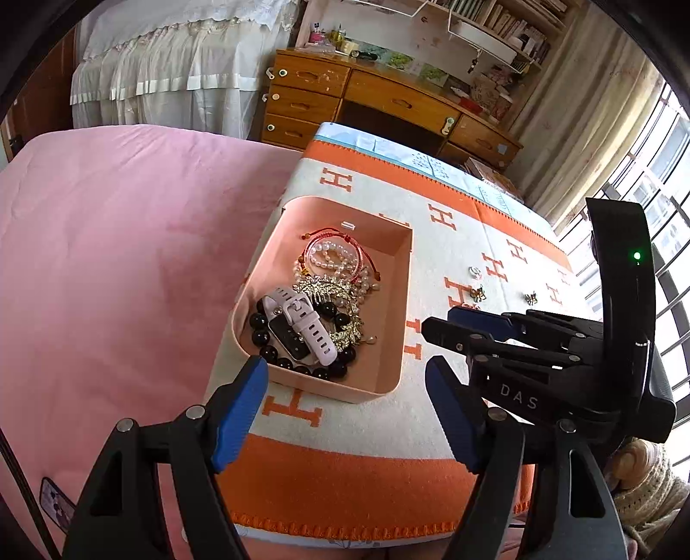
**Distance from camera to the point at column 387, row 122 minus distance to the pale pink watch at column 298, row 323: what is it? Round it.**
~86 cm

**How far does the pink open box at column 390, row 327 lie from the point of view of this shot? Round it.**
~24 cm

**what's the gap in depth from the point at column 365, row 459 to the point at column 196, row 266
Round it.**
~19 cm

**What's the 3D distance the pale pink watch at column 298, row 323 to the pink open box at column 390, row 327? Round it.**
~10 cm

